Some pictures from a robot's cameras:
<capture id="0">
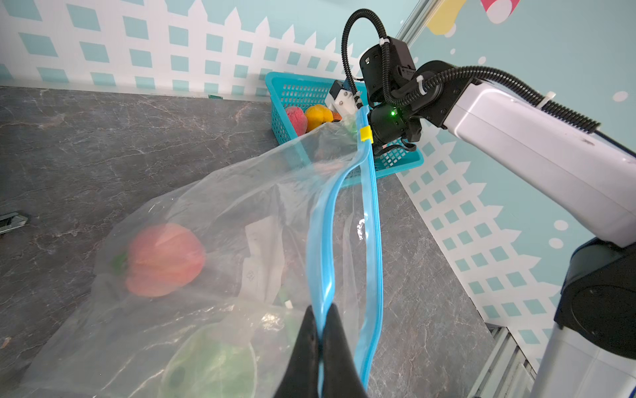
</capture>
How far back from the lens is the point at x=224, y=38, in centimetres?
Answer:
44.0 cm.
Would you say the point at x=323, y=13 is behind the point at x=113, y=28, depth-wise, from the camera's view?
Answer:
Yep.
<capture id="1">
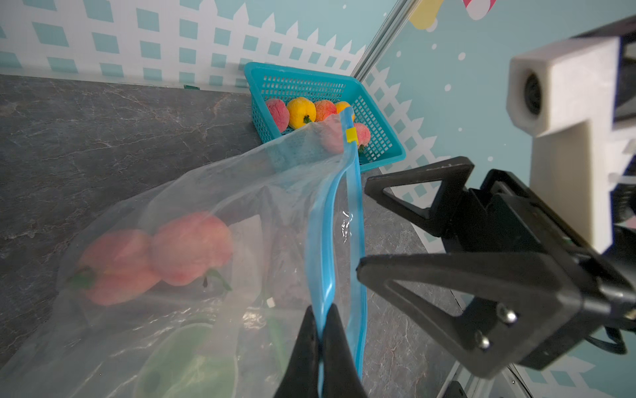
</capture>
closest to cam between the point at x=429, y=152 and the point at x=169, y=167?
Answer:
The point at x=169, y=167.
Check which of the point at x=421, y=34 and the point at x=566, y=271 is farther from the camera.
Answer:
The point at x=421, y=34.
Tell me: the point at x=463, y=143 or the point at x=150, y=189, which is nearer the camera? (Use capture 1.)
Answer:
The point at x=150, y=189.
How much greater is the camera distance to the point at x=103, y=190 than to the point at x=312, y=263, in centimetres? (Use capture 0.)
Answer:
22.3 cm.
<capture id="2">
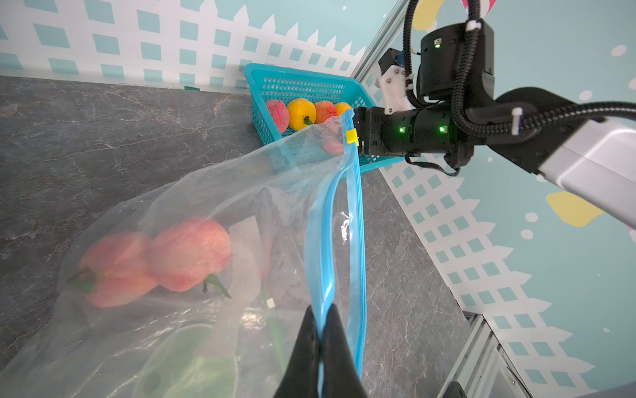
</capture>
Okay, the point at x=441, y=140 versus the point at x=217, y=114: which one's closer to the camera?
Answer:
The point at x=441, y=140.
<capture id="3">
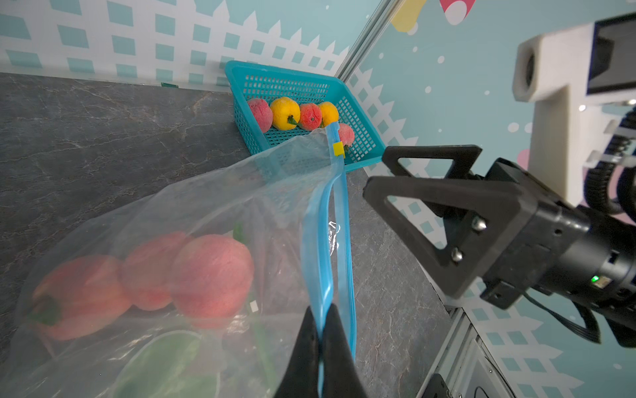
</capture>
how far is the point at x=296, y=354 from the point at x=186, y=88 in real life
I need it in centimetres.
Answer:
59.8 cm.
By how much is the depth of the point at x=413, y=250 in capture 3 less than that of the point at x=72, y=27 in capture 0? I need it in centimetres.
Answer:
19.4 cm.
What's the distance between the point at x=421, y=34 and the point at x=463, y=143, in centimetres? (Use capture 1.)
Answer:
29.0 cm.
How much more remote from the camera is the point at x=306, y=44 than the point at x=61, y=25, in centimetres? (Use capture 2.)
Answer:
23.3 cm.
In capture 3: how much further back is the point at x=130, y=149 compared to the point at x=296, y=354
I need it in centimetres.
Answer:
28.2 cm.
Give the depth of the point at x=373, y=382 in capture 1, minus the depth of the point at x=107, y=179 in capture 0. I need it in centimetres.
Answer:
4.8 cm.
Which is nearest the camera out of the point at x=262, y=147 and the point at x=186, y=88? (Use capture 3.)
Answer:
The point at x=262, y=147.
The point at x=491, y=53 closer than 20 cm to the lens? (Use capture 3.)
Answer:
Nope.
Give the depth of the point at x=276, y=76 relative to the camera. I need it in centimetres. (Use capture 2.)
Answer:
47.1 cm.
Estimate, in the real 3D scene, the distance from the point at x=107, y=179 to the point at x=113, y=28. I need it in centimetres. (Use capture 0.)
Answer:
23.0 cm.
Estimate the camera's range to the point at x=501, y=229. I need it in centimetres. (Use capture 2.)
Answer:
52.2 cm.
